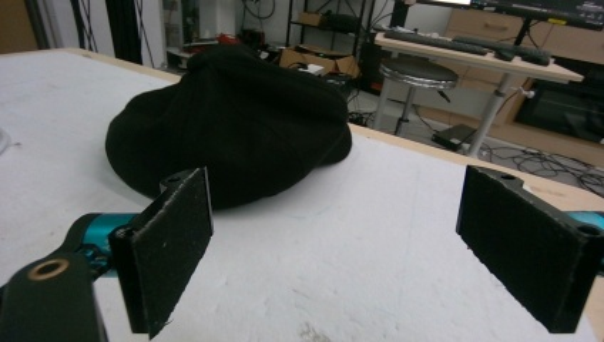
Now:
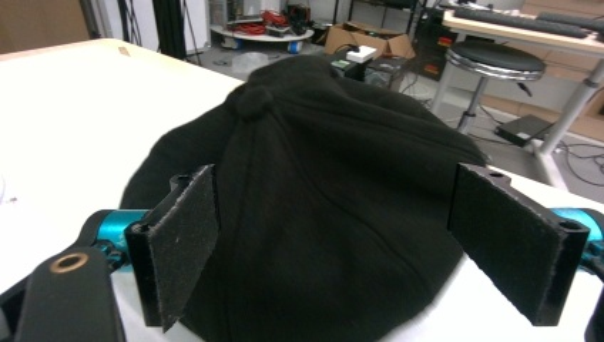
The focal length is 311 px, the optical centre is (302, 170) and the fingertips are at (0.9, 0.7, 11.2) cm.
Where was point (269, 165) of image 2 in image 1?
[205, 92]
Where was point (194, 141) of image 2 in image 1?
[155, 95]
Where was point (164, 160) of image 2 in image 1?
[136, 107]
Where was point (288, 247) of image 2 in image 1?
[215, 133]
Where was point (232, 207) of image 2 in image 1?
[183, 113]
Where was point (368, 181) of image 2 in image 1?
[267, 107]
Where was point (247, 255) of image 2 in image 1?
[190, 135]
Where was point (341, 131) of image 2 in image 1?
[248, 76]
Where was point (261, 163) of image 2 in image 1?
[201, 91]
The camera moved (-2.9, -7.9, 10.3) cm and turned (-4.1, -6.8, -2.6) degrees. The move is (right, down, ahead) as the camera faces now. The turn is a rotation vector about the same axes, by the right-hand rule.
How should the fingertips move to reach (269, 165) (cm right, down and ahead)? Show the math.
Same point in image 1: (205, 92)
Lens distortion: small
With the camera's turn undone = (205, 92) rotated by (4.1, 6.8, 2.6) degrees = (247, 67)
Parallax in y = 67 - 165 = -98 px
Pixels from centre = 67 - 170 = -103 px
Depth = (focal length * move down - pixels from centre * move ahead) / parallax = (311 * (-7.9) - (-103) * 10.3) / (-98) = (-2456.9 - (-1060.9)) / (-98) = -1396 / (-98) = 14.2 cm
Right of the camera = (x - centre x) * depth / focal length = (269 - 302) * 14.2 / 311 = -1.5 cm
Down from the camera = (y - centre y) * depth / focal length = (165 - 170) * 14.2 / 311 = -0.2 cm
From the fingertips = (right, down, depth) - fingertips = (-1.5, -0.2, 14.2) - (0.9, 0.7, 11.2) = (-2.4, -0.9, 3.0) cm
Between the fingers? no
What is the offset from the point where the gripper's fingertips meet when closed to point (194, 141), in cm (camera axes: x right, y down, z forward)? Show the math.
Same point in image 1: (155, 95)
Lens distortion: small
With the camera's turn undone = (155, 95) rotated by (4.1, 6.8, 2.6) degrees = (199, 69)
Parallax in y = 69 - 141 = -72 px
Pixels from centre = 69 - 170 = -101 px
Depth = (focal length * move down - pixels from centre * move ahead) / parallax = (311 * (-7.9) - (-101) * 10.3) / (-72) = (-2456.9 - (-1040.3)) / (-72) = -1416.6 / (-72) = 19.7 cm
Right of the camera = (x - centre x) * depth / focal length = (194 - 302) * 19.7 / 311 = -6.8 cm
Down from the camera = (y - centre y) * depth / focal length = (141 - 170) * 19.7 / 311 = -1.8 cm
From the fingertips = (right, down, depth) - fingertips = (-6.8, -1.8, 19.7) - (0.9, 0.7, 11.2) = (-7.7, -2.5, 8.5) cm
Between the fingers? no
